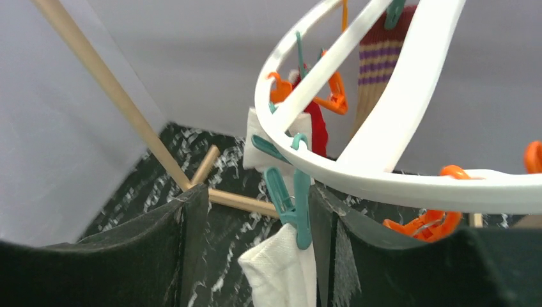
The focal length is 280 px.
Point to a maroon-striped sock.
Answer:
(380, 57)

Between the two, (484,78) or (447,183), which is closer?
(447,183)

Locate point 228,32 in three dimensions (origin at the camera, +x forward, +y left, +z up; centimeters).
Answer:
(52.6, 8.2, 23.6)

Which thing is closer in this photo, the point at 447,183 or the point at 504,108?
the point at 447,183

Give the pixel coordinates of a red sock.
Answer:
[317,125]

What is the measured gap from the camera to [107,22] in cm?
62.6

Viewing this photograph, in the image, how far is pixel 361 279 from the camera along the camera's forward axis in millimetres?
62

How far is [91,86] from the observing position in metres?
0.631

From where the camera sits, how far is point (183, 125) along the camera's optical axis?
2.761ft

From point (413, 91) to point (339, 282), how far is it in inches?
4.08

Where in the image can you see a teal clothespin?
[298,206]

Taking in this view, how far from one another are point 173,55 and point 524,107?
0.668m

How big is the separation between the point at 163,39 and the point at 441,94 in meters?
0.561

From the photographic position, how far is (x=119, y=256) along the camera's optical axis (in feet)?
0.199

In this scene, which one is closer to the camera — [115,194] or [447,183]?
[447,183]

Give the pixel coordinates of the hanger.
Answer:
(383,181)

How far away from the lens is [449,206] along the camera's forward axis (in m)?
0.102

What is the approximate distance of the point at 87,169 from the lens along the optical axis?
2.159 ft

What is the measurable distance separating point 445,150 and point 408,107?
0.489 meters

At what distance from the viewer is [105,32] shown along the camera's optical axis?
63.9 centimetres

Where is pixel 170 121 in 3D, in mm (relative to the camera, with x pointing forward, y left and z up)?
(859, 312, 109)
